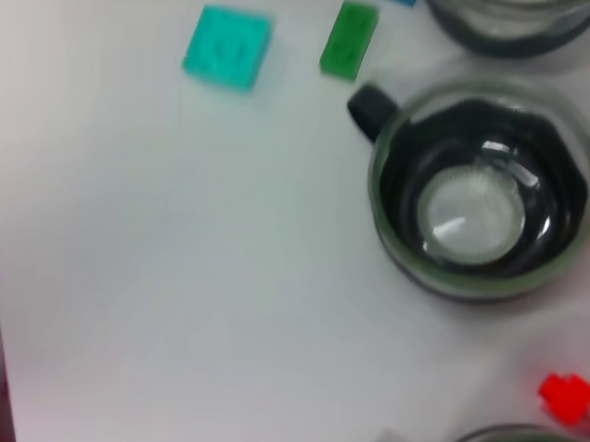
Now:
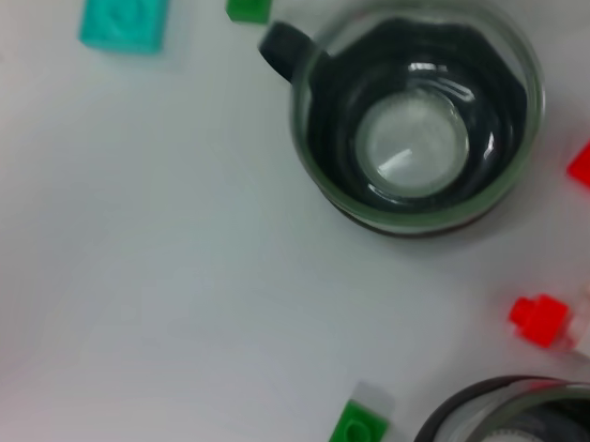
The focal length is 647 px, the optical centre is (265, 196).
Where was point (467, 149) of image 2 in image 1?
[522, 228]
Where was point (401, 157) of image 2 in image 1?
[456, 224]
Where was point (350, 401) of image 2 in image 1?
out of view
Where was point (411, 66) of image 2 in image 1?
[484, 144]
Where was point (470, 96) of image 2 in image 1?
[534, 181]
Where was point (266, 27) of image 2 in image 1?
[354, 85]
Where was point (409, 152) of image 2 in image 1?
[465, 221]
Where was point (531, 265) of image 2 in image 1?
[565, 347]
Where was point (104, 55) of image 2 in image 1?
[201, 83]
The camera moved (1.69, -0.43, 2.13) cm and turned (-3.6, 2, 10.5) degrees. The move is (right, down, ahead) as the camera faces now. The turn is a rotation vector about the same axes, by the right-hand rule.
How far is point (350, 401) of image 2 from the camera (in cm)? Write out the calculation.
In image 1: out of view, so can't triangulate
Depth ≈ 23.1 cm
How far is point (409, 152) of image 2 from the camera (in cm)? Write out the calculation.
In image 1: (465, 221)
Lens distortion: small
Without the rotation = (465, 221) rotated by (3.6, -2, -10.5) degrees = (438, 146)
Disparity in x = 438 - 409 = 29 px
Pixels from centre = 438 - 265 = 173 px
Depth = (focal length * move right - pixels from centre * move ahead) / disparity = (647 * 1.69 - 173 * 2.13) / 29 = (1093.43 - 368.49) / 29 = 724.94 / 29 = 25.0 cm
